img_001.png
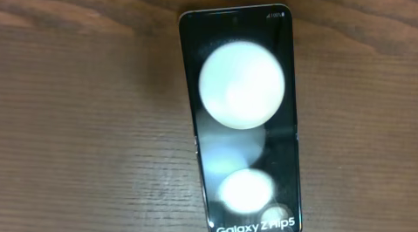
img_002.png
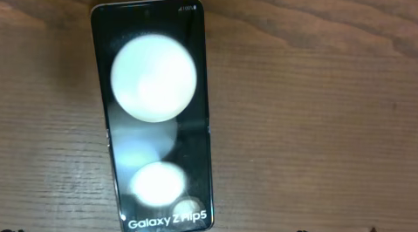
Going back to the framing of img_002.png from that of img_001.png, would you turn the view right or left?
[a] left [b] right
b

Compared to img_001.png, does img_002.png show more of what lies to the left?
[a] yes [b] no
b

